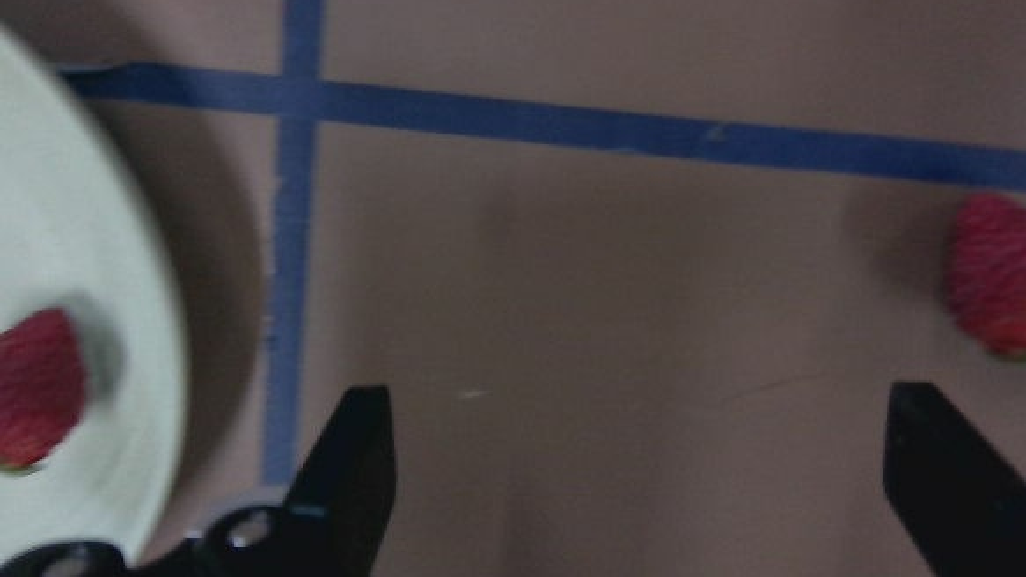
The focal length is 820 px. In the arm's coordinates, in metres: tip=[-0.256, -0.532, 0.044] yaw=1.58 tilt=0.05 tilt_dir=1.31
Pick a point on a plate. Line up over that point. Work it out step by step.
Plate: at (80, 240)
Spot straight below the gripper: (618, 329)
Gap right in the picture: about -0.127 m
Gap up in the picture: about 0.026 m
Picture right, in the arm's axes = (cos(yaw), sin(yaw)) = (cos(1.58), sin(1.58)) = (-0.009, 1.000)
Picture up, in the arm's axes = (-sin(yaw), cos(yaw)) = (-1.000, -0.009)
Move = gap right * picture right + gap up * picture up = -0.127 * (-0.009, 1.000) + 0.026 * (-1.000, -0.009) = (-0.025, -0.127) m
New position = tip + move = (-0.256, -0.532) + (-0.025, -0.127) = (-0.281, -0.659) m
Distance to move = sqrt((-0.025)^2 + (-0.127)^2) = 0.129 m
Lined up to begin with (within 0.02 m)? 0.129 >= 0.02, so no
